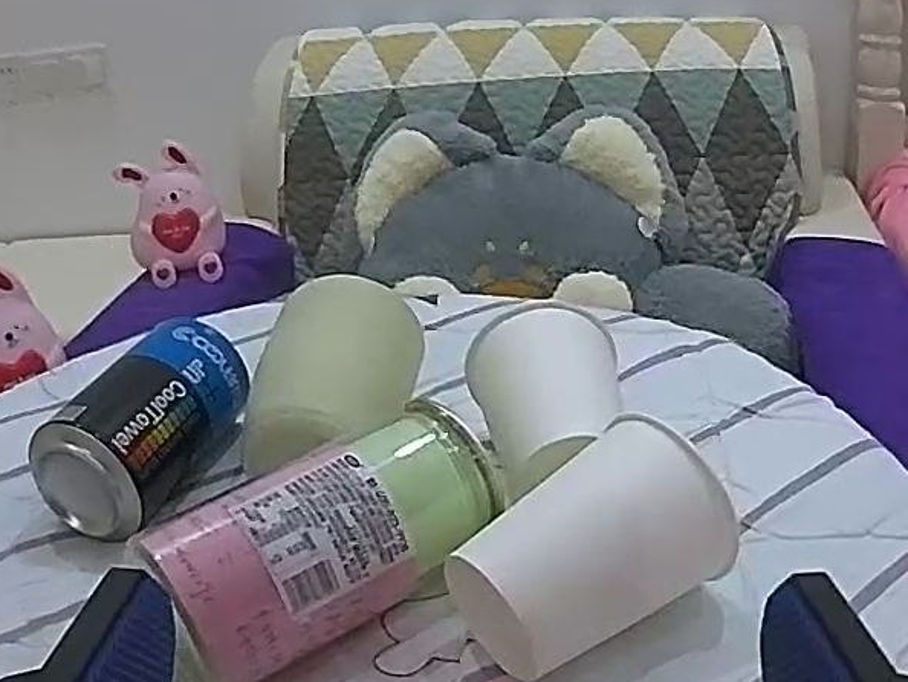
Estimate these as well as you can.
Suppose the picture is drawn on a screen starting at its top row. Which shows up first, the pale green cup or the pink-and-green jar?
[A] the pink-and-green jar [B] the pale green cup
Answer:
[B]
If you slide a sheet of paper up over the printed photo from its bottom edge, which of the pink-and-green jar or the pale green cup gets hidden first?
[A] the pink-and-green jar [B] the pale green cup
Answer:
[A]
